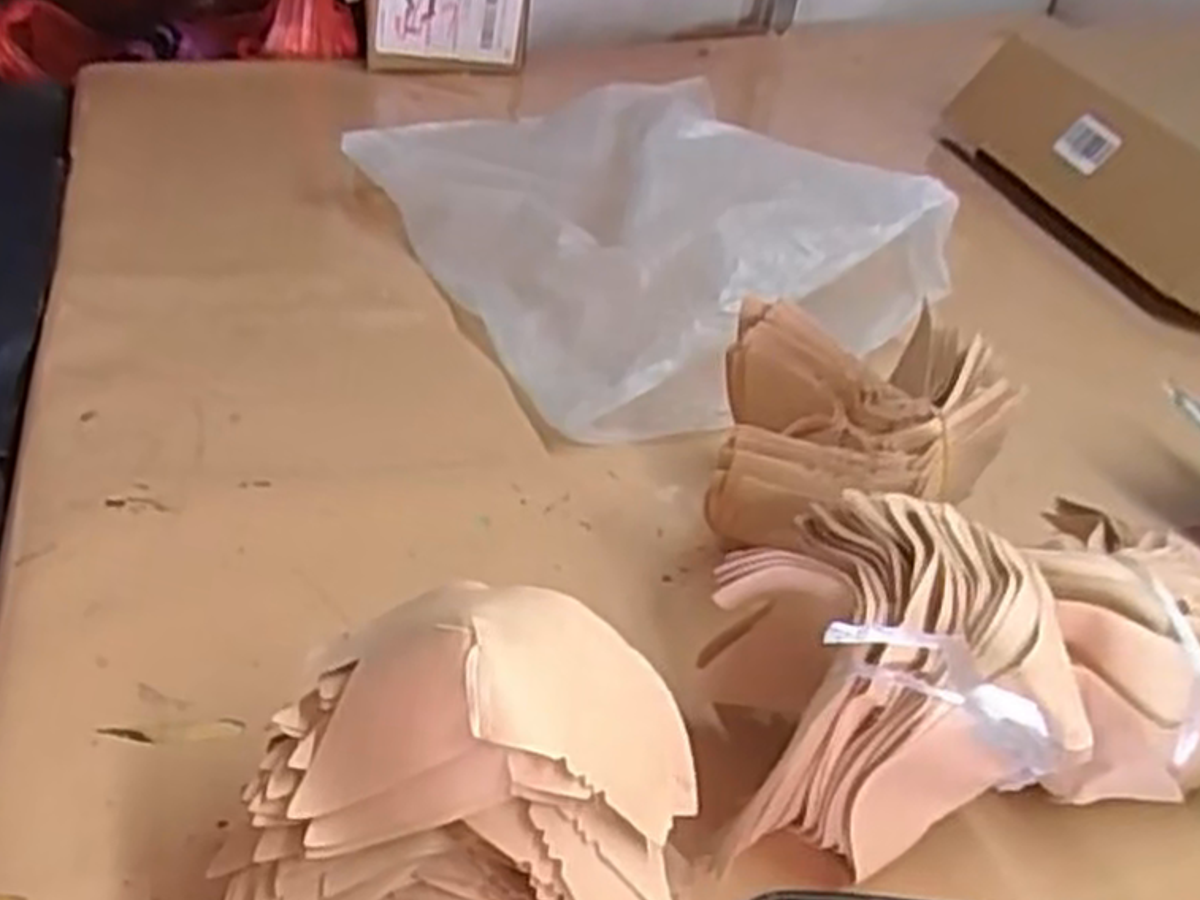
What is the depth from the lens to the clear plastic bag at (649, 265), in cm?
77.0
